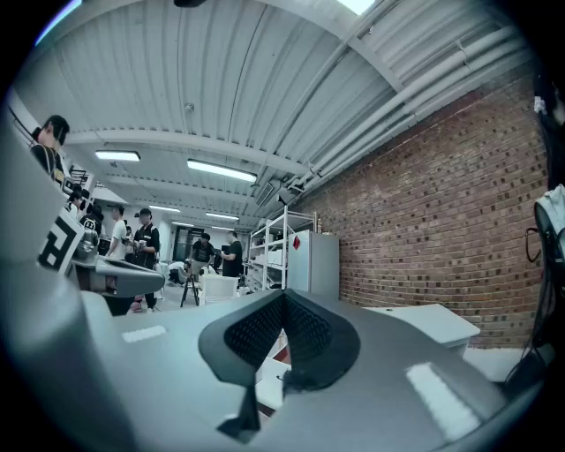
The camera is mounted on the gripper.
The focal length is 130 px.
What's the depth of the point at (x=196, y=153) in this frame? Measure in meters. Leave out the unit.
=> 2.142
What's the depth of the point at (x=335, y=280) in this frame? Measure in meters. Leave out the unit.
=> 1.709
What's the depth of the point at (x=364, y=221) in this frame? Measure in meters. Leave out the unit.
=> 1.588
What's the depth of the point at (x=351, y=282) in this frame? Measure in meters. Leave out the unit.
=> 1.608
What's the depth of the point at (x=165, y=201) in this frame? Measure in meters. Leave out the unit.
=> 4.290
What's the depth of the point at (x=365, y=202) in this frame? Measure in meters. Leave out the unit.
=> 1.601
